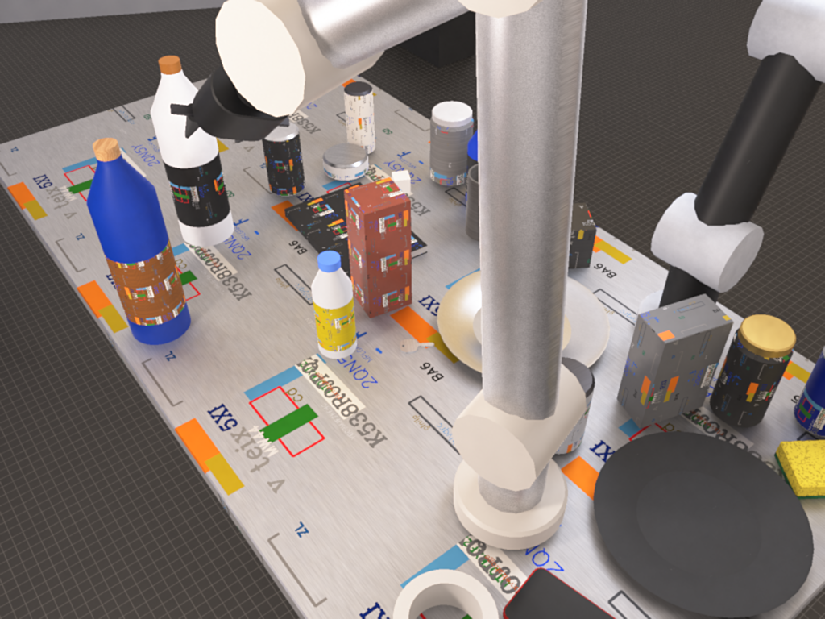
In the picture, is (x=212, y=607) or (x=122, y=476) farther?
(x=122, y=476)

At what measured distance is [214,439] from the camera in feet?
3.36

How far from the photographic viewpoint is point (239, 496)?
96.0cm

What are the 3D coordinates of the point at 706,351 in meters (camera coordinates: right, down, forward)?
(0.365, 0.051, 0.970)

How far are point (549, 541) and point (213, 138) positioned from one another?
779 mm

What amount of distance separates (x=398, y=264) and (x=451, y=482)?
33.7 cm

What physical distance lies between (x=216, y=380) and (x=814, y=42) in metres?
0.86

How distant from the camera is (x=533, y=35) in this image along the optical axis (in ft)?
1.76

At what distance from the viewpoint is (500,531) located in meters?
0.88

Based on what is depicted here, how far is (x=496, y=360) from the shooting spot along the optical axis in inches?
29.55

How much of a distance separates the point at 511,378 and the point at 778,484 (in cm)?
42.6

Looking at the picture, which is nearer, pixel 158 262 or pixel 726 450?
pixel 726 450

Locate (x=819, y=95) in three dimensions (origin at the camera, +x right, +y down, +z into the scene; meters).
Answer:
(1.703, -0.894, 3.276)

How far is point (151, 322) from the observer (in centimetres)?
112.3

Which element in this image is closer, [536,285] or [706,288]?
[536,285]

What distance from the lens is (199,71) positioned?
11.422ft

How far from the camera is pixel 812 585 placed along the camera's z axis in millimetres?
870
